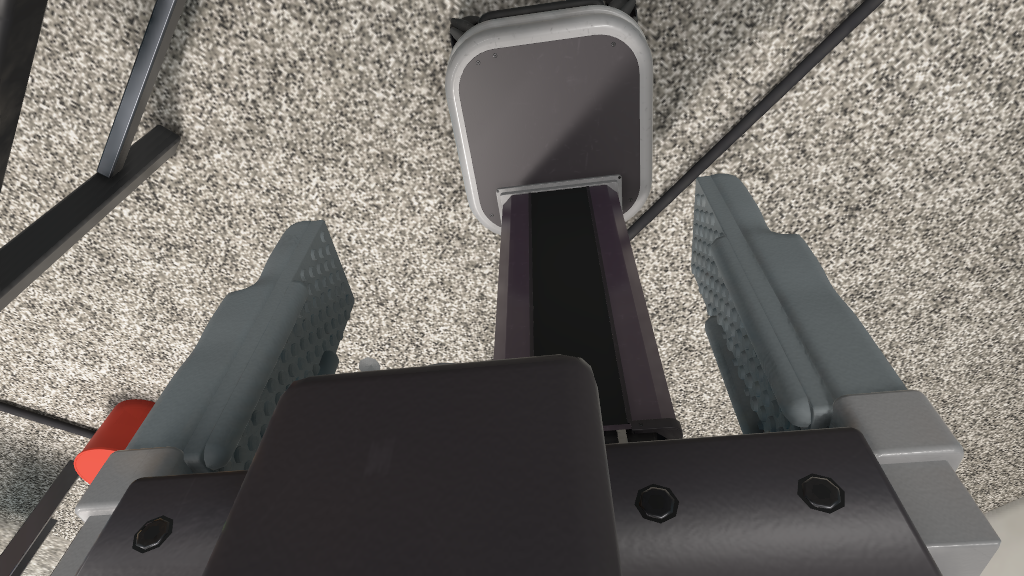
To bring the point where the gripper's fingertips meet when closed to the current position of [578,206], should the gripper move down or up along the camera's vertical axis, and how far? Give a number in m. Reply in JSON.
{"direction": "up", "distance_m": 0.151}

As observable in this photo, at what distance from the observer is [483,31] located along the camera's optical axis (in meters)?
1.085

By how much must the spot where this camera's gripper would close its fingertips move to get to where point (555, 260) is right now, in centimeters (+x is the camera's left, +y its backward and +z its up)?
(-7.7, -87.6, 3.6)

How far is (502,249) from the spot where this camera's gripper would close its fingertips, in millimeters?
960

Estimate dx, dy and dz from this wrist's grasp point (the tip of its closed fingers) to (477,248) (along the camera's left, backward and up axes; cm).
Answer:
(9.7, -149.2, 9.9)

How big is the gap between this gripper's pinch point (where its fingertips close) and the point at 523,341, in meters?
0.728

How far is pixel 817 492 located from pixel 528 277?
0.943 metres

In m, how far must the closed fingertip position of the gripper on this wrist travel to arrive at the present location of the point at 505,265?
0.899

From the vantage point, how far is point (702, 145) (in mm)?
1453

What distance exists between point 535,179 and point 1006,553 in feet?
8.158

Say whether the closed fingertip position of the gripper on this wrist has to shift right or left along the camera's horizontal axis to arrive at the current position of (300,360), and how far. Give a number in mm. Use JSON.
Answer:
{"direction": "left", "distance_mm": 47}

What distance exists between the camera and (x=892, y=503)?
62 millimetres

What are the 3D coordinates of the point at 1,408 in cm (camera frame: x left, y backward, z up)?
(178.5, -205.3, -42.1)

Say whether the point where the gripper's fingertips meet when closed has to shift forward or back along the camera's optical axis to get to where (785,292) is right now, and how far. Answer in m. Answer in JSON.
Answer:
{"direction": "back", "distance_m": 0.053}

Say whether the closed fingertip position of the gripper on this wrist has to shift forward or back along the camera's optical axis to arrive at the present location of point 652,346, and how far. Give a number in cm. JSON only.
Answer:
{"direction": "forward", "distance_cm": 69.6}

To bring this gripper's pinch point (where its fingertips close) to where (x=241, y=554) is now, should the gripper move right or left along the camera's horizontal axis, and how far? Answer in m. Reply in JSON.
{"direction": "left", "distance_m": 0.020}

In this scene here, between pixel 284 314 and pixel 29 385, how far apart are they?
2517mm

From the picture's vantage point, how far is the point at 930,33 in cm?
128.6

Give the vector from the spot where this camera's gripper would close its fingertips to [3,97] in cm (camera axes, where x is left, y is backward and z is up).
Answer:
(48.1, -39.8, 16.8)

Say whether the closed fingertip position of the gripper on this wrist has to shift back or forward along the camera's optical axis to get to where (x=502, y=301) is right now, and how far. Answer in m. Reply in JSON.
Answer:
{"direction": "forward", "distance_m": 0.822}
